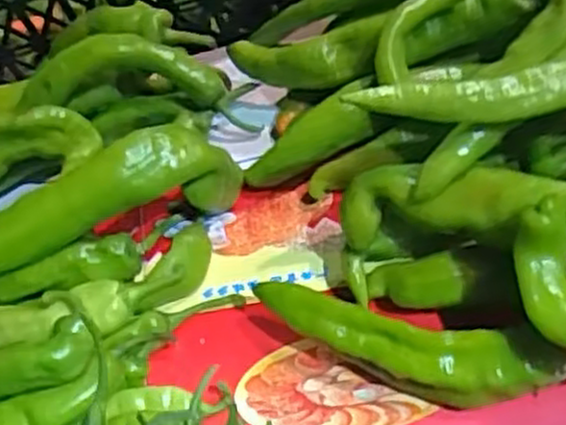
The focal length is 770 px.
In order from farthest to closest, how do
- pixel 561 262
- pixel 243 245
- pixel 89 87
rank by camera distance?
pixel 89 87 → pixel 243 245 → pixel 561 262

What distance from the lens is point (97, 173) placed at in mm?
529

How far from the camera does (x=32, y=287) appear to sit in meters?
0.548

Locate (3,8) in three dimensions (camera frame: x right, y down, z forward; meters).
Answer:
(-0.248, -0.181, 0.670)

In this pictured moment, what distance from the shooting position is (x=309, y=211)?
1.923 feet

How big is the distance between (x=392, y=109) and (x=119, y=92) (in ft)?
0.939

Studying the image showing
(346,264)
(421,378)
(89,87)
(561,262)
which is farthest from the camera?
(89,87)

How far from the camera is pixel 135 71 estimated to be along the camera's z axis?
0.641 meters

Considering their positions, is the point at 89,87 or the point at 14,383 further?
the point at 89,87

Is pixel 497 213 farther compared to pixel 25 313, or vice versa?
pixel 25 313

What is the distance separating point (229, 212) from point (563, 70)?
10.21 inches

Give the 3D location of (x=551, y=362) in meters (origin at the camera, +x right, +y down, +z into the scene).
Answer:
(0.151, 0.086, 0.447)

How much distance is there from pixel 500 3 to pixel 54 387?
400mm

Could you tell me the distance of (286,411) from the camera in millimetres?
506

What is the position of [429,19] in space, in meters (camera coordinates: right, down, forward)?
(0.102, -0.135, 0.560)

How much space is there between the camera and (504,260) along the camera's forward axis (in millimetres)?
471

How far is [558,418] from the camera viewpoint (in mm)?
473

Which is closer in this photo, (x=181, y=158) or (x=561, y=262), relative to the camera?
(x=561, y=262)

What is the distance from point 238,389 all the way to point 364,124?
0.687 ft

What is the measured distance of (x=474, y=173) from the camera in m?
0.474

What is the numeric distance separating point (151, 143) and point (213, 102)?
110 mm

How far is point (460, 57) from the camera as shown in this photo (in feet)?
1.921

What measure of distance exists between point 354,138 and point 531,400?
0.217m
